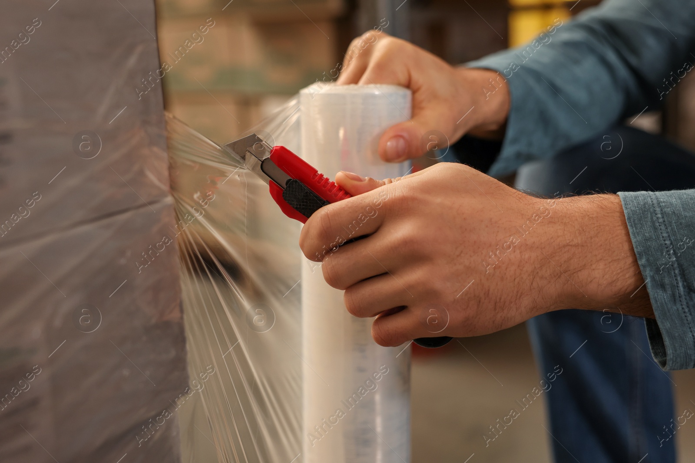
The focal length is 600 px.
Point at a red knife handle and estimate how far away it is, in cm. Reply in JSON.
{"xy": [302, 186], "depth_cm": 31.2}
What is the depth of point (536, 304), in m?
0.336
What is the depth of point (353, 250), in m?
0.317
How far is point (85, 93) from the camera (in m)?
0.291
